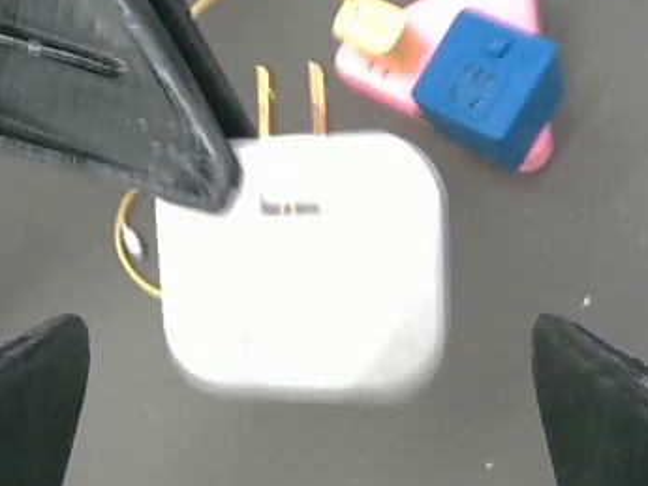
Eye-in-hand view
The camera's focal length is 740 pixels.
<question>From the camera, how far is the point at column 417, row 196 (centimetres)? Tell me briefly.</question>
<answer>Looks like 15.5 cm.</answer>
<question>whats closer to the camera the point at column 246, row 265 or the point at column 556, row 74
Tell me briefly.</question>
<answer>The point at column 246, row 265 is closest.</answer>
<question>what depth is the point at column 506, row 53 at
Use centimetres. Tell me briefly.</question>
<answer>Approximately 38.2 cm.</answer>
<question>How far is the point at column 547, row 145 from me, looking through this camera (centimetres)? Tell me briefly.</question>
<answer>Its depth is about 43.6 cm.</answer>
